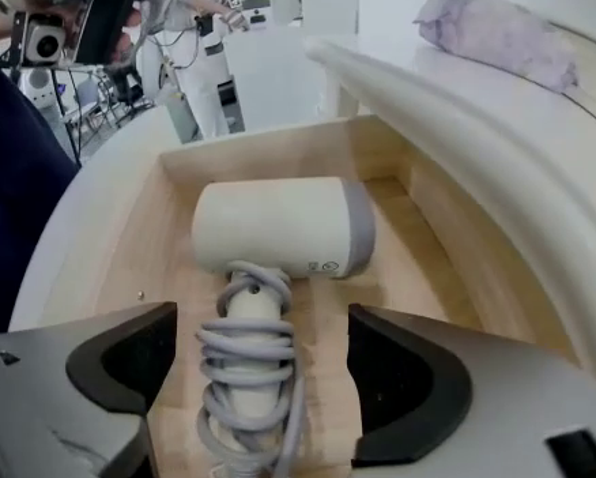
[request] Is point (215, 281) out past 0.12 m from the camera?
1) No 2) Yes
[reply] 2)
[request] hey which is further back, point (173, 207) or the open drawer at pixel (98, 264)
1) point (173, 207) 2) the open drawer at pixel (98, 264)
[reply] 1)
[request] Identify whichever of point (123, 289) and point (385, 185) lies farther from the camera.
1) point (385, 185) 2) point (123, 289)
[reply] 1)
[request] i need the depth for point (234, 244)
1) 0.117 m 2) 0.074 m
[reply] 1)
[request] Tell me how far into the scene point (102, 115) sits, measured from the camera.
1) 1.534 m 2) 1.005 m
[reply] 1)
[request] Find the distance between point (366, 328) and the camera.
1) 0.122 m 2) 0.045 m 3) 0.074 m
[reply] 3)
